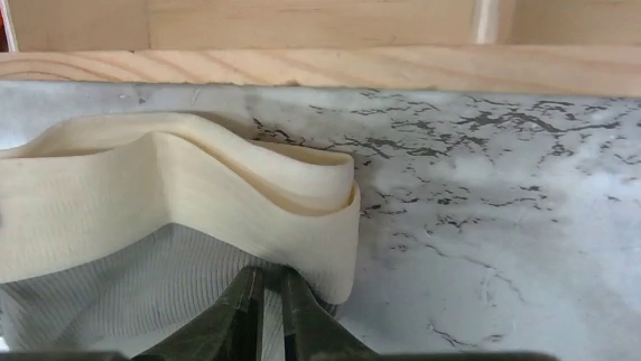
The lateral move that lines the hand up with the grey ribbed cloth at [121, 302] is 5.6 centimeters left.
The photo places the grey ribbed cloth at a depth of 16.0 centimeters.
